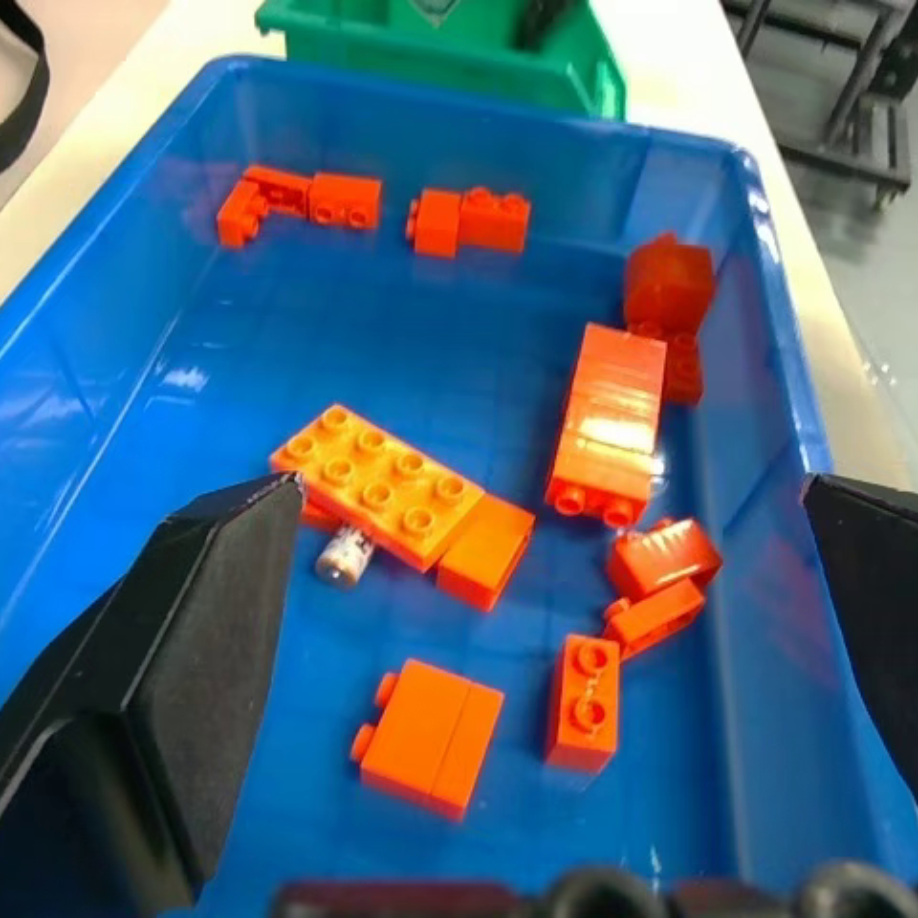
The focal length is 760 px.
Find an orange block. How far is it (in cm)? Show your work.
Position in the image: (584, 679)
Endpoints: (579, 770), (593, 637)
Apparent size = √((593 − 579)² + (770 − 637)²) = 134 px
Actual size ≈ 3.4 cm
Distance = focal length × actual size ÷ apparent size = 760 × 3.4 ÷ 134 = 19.3 cm
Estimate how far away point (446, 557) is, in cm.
21.9
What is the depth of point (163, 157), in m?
0.262
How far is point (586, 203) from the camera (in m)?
0.335
